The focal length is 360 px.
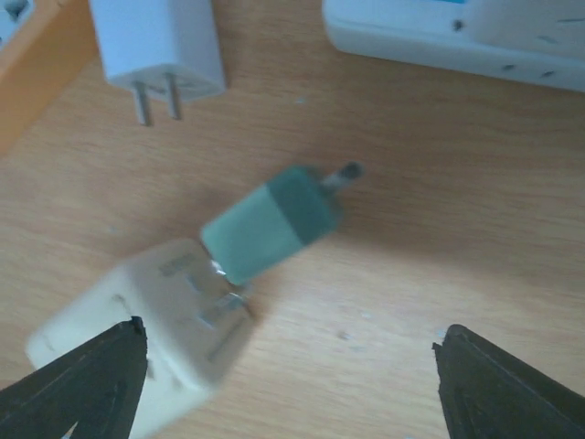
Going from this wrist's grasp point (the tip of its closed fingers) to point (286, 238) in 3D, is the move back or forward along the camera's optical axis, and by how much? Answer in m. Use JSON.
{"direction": "forward", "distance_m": 0.025}

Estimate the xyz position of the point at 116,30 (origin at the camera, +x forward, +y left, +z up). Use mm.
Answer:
(115, 56, 60)

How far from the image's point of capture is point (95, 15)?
4.58 inches

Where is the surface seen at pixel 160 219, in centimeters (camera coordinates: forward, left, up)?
(17.4, 6.3, -0.1)

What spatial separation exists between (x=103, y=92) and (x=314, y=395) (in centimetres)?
17.7

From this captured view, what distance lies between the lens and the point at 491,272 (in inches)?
5.81

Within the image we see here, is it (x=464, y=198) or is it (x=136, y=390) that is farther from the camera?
(x=464, y=198)

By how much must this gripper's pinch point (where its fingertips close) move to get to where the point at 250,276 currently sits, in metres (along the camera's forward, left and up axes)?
(0.033, 0.014, 0.013)

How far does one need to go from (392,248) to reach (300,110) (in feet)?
0.234

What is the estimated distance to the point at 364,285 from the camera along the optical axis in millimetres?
159

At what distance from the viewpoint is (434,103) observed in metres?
0.144

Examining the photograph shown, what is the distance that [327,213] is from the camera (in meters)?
0.118

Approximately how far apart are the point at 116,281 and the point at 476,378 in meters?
0.107

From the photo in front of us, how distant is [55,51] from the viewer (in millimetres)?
153

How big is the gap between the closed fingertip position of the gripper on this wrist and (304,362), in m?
0.082

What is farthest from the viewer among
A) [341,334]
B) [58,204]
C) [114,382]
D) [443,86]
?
[58,204]

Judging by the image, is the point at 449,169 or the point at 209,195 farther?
the point at 209,195

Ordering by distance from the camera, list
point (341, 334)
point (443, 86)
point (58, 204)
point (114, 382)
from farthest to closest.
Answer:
1. point (58, 204)
2. point (341, 334)
3. point (443, 86)
4. point (114, 382)

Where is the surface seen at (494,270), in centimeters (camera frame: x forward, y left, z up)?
(14.7, -8.4, -2.2)

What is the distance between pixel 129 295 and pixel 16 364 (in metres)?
0.148

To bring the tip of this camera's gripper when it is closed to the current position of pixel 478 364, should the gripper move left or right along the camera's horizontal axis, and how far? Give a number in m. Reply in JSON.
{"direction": "right", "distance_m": 0.040}

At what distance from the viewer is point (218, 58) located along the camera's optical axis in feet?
0.501

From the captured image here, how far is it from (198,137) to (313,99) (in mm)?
55

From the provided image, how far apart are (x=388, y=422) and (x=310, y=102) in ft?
0.488

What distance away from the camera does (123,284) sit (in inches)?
4.65

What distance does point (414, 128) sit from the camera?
14.6cm

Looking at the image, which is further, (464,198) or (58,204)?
(58,204)
